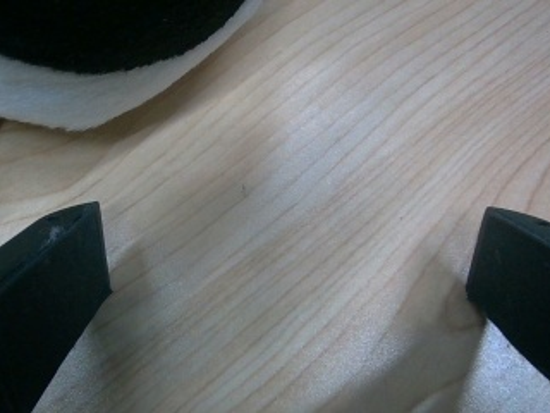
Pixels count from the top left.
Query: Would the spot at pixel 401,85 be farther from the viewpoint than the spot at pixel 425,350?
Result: Yes
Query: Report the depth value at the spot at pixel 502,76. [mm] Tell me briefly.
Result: 132 mm.
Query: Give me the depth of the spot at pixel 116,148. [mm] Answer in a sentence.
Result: It's 111 mm away.
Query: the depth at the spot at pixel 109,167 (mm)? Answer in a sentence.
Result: It's roughly 108 mm from the lens.
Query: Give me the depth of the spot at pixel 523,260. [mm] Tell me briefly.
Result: Around 73 mm.
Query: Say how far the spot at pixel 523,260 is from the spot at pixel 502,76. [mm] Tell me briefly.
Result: roughly 86 mm
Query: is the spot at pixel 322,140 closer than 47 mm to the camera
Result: No
